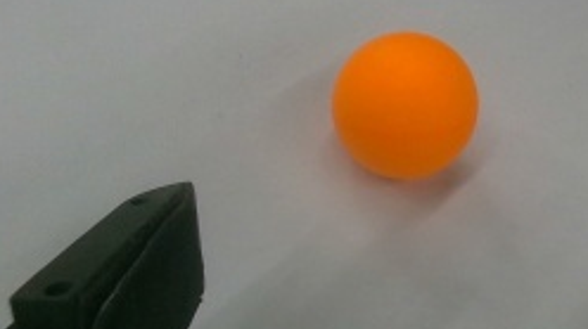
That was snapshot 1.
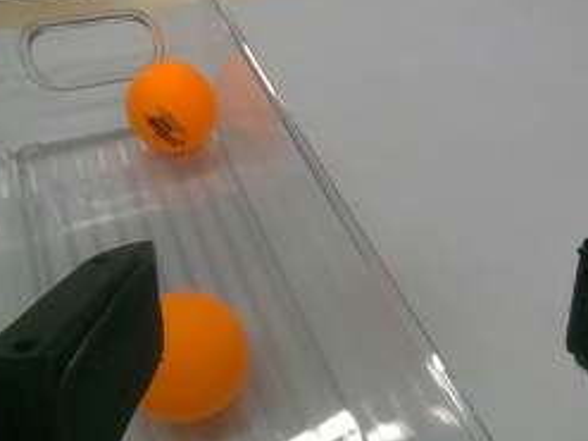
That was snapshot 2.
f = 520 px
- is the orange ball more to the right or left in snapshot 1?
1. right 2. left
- 1
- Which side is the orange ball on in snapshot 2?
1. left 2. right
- 1
